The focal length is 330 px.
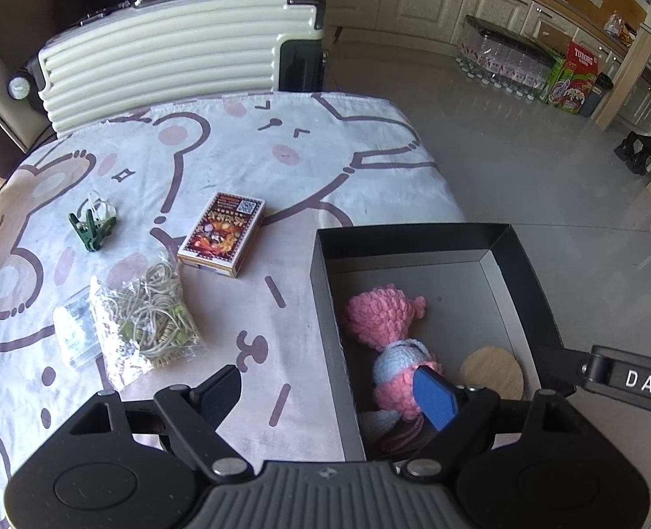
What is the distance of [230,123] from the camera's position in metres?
0.435

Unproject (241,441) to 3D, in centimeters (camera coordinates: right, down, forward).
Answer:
(-6.8, 13.8, 22.8)

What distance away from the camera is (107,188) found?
0.355 meters

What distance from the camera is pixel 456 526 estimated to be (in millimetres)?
40

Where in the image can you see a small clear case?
(74, 330)

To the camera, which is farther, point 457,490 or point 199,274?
point 199,274

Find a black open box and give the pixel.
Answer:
[323,255]

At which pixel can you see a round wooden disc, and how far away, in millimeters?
(491, 372), 263 millimeters

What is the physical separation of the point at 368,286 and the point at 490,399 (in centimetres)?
22.5

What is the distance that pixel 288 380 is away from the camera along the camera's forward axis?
26.1cm

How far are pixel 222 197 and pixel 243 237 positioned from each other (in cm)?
6.2

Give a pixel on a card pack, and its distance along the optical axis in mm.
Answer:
[222,233], 313 mm

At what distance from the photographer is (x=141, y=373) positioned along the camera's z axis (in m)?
0.229

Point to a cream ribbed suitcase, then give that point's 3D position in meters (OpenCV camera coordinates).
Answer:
(173, 52), at (-0.223, -0.325, 0.379)

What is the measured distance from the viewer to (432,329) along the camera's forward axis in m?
0.293

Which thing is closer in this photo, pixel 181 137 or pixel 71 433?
pixel 71 433

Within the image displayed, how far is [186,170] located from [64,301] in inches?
8.49

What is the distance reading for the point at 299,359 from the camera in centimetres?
27.2

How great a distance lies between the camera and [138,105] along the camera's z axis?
1.421ft

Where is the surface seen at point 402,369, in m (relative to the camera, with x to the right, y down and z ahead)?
(0.058, 0.078, 0.233)

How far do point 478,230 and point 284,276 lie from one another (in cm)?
19.9
